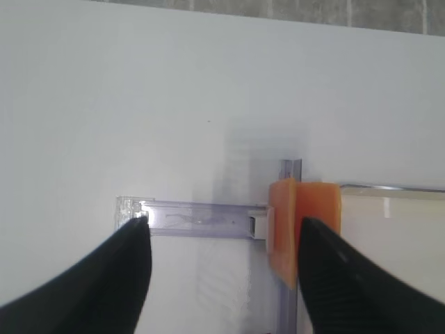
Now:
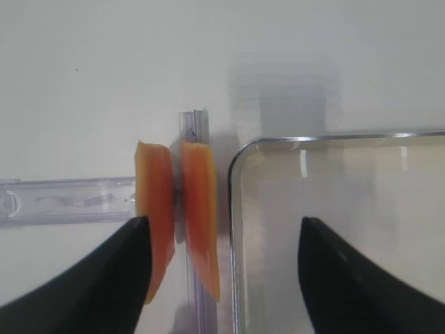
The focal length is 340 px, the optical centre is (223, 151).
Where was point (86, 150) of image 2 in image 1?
[208, 181]
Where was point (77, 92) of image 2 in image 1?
[206, 137]
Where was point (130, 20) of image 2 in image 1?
[250, 90]
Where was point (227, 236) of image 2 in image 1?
hidden
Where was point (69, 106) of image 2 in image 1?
[199, 147]
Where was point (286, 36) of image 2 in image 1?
[362, 112]
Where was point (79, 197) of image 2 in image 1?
[198, 216]
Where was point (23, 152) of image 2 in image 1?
[160, 178]
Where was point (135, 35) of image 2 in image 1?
[253, 101]
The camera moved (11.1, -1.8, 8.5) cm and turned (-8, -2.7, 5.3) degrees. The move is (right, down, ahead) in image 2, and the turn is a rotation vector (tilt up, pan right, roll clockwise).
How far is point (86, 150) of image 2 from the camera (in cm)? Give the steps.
Same point in image 1: (208, 181)
Lens distortion: small
Without the rotation = (208, 181) rotated by (8, 2.7, -5.3) degrees = (225, 134)
Shift in x = 225 − 86 = 139 px
Pixels from centre = 225 − 223 = 2 px
Depth = (focal length × move right − pixels from centre × move ahead) / shift = (340 × 11.1 − 2 × 8.5) / 139 = (3774 − 17) / 139 = 3757 / 139 = 27.0 cm
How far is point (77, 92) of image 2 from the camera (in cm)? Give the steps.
Same point in image 1: (206, 137)
Lens distortion: small
Without the rotation = (206, 137) rotated by (8, 2.7, -5.3) degrees = (218, 90)
Shift in x = 218 − 77 = 141 px
Pixels from centre = 218 − 223 = -5 px
Depth = (focal length × move right − pixels from centre × move ahead) / shift = (340 × 11.1 − (-5) × 8.5) / 141 = (3774 − (-42.5)) / 141 = 3816.5 / 141 = 27.1 cm
